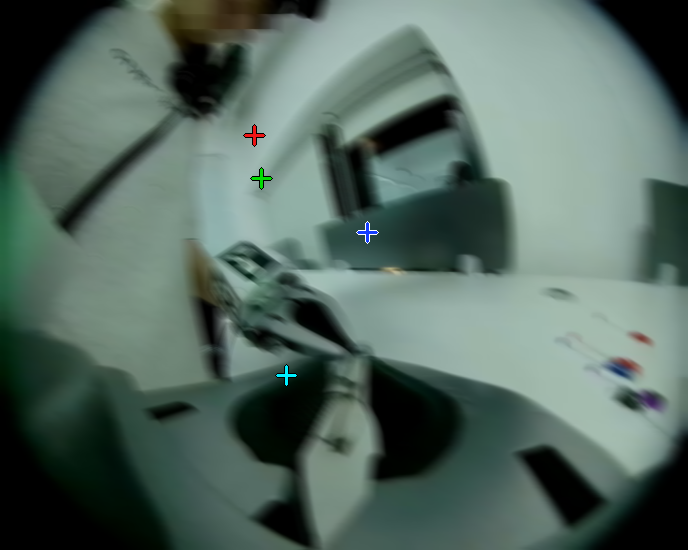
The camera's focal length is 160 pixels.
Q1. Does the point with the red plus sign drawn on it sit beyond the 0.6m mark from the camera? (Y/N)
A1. Y.

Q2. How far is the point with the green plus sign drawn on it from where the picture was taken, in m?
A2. 1.526

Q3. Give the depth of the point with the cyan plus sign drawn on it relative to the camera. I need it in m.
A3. 0.076

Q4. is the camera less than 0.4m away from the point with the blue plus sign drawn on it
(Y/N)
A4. N.

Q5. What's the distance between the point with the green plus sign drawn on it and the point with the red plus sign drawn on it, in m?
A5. 0.549

